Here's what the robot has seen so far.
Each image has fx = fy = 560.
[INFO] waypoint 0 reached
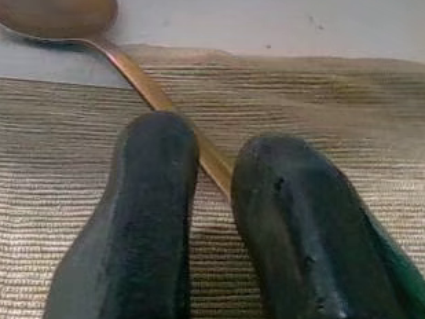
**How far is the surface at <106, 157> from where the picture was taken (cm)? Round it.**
13

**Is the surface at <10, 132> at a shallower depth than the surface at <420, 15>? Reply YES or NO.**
YES

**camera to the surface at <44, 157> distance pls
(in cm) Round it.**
12

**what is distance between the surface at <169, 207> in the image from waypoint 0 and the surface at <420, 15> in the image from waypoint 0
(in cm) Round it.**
15

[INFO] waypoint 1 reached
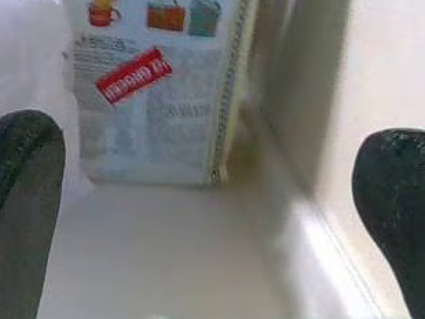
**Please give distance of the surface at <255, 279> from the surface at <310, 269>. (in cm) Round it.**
3

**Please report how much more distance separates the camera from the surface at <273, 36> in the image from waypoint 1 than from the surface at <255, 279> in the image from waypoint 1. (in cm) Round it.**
7

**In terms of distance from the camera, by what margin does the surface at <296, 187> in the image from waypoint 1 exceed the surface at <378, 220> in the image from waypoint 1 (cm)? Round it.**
21

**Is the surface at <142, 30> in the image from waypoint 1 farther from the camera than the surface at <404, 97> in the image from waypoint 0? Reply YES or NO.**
YES

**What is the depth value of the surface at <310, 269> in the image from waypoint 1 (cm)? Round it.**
28

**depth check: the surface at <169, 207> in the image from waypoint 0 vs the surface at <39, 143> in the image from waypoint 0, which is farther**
surface at <39, 143> in the image from waypoint 0

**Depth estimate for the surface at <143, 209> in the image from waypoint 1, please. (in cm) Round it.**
33

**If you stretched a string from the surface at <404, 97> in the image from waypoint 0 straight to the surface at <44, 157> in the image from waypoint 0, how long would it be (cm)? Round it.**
10

